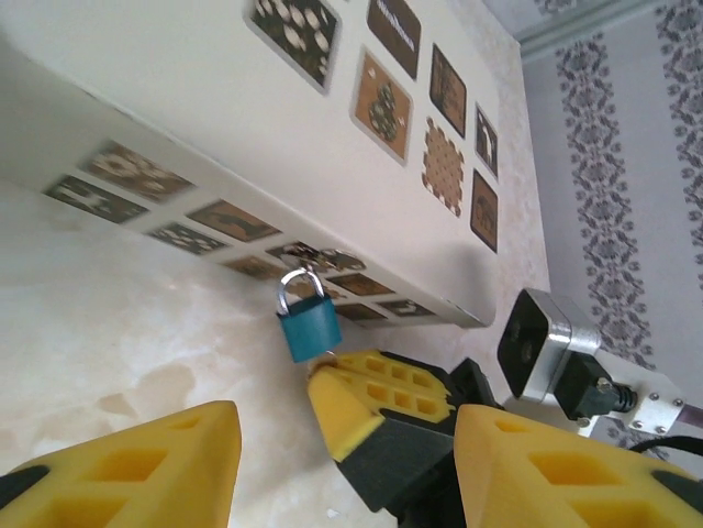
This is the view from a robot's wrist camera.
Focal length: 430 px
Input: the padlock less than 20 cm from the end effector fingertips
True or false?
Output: True.
